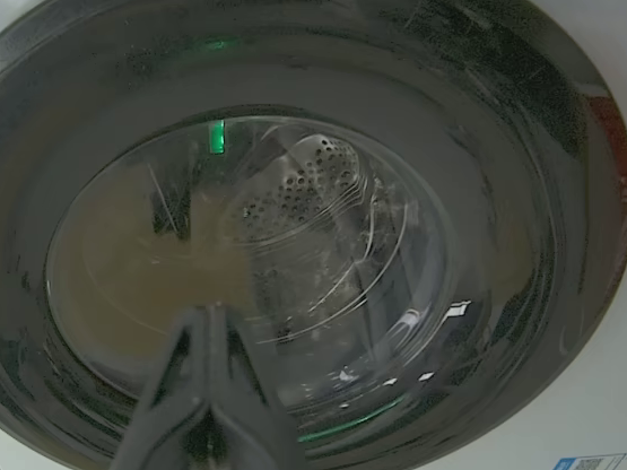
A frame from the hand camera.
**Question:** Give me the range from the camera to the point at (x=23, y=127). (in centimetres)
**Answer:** Roughly 28.0 centimetres from the viewpoint.

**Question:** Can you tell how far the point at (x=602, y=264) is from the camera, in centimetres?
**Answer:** It's roughly 40.4 centimetres from the lens.

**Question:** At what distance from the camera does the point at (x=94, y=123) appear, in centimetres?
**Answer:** 29.0 centimetres, roughly.

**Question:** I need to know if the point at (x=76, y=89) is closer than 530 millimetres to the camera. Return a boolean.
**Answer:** True

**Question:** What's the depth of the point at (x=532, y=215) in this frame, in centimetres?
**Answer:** Somewhere near 37.8 centimetres.

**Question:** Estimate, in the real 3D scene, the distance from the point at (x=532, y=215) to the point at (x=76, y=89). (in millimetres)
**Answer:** My estimate is 282 millimetres.

